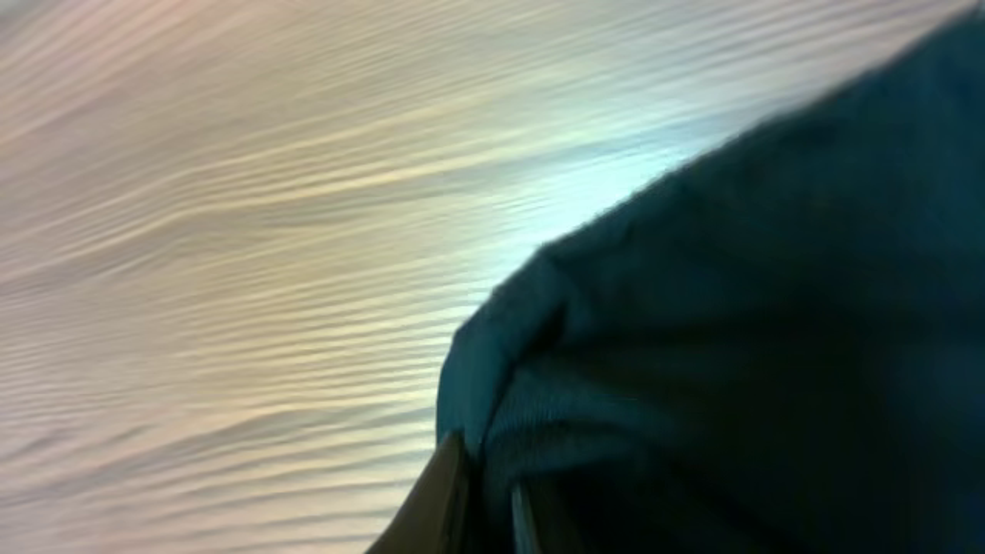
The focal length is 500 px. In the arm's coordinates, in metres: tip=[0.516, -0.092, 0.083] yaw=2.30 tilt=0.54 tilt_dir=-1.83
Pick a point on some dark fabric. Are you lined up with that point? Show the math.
Dark fabric: pixel (716, 367)
Where the gripper would land: (566, 375)
Gap right in the picture ≈ 0.051 m
Gap up in the picture ≈ 0.004 m
Picture right, in the arm's axes = (cos(yaw), sin(yaw)) = (cos(2.30), sin(2.30)) = (-0.666, 0.746)
Picture up, in the arm's axes = (-sin(yaw), cos(yaw)) = (-0.746, -0.666)
Move = gap right * picture right + gap up * picture up = 0.051 * (-0.666, 0.746) + 0.004 * (-0.746, -0.666) = (-0.037, 0.035) m
New position = tip + move = (0.516, -0.092) + (-0.037, 0.035) = (0.479, -0.057) m
Length of the move = sqrt((-0.037)^2 + 0.035^2) = 0.051 m
Lined up (within 0.02 m)? 0.051 >= 0.02, so no
